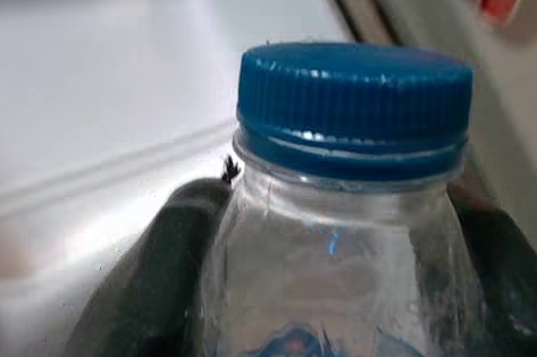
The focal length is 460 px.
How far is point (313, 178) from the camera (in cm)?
6.3
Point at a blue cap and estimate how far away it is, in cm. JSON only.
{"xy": [352, 111], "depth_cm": 5.7}
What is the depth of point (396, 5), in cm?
90.3
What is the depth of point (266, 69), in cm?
6.2
